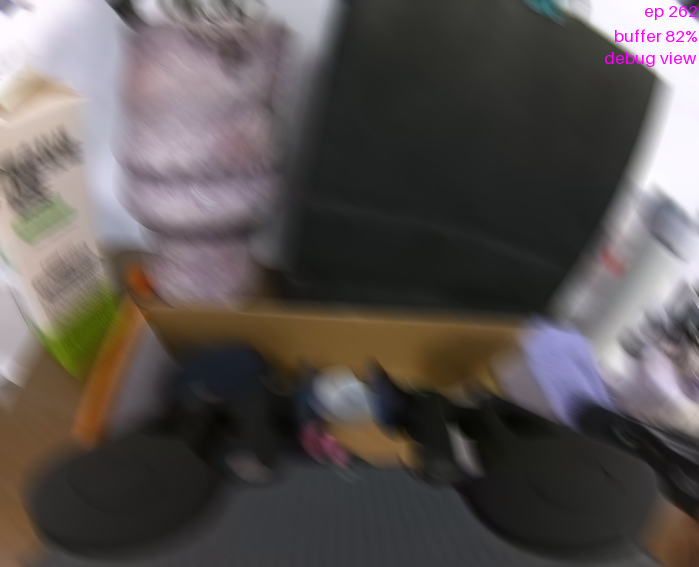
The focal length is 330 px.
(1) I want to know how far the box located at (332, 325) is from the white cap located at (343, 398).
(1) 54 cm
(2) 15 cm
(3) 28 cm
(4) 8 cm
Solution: 4
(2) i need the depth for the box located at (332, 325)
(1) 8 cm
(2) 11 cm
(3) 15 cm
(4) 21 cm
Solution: 4
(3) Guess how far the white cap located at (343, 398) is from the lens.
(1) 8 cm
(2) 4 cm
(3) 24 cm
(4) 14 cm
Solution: 4
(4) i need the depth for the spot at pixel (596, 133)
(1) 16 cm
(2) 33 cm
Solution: 1
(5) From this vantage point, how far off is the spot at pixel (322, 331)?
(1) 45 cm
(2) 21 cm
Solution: 2
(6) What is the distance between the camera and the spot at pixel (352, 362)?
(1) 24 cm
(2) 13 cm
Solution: 1
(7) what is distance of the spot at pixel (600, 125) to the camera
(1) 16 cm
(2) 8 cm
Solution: 1
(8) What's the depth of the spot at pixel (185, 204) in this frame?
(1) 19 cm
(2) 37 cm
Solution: 1
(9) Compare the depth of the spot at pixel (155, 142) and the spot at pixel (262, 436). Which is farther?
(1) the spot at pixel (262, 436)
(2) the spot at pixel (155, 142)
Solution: 2
